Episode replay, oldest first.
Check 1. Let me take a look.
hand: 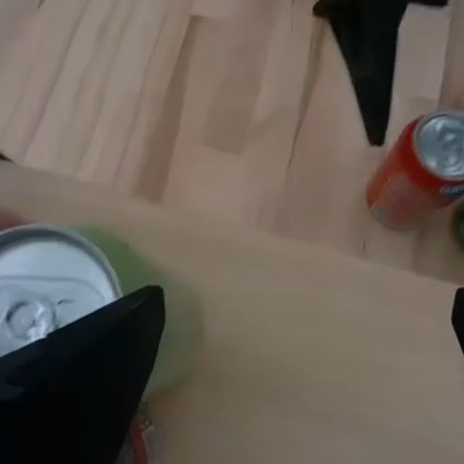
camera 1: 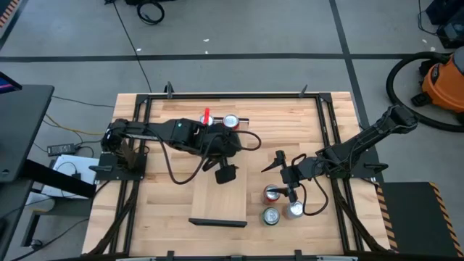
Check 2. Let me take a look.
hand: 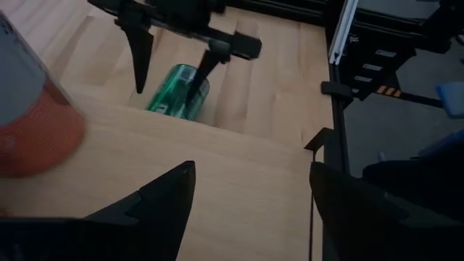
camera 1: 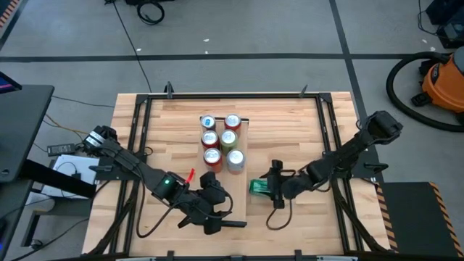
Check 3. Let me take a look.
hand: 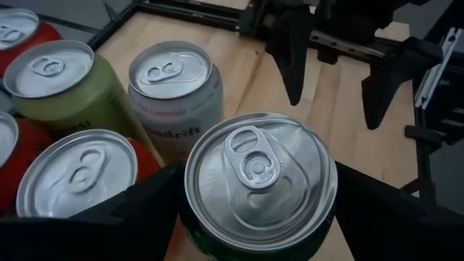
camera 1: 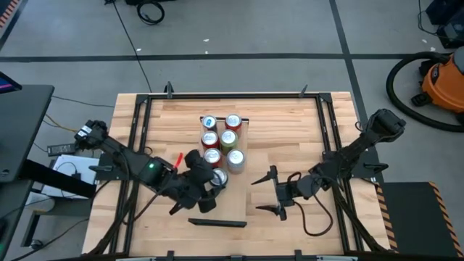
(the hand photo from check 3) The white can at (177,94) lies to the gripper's left.
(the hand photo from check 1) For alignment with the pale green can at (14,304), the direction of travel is left.
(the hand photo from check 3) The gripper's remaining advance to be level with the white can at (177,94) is 4.3 cm.
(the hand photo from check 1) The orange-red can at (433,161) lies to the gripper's right.
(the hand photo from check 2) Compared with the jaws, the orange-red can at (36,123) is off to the left.
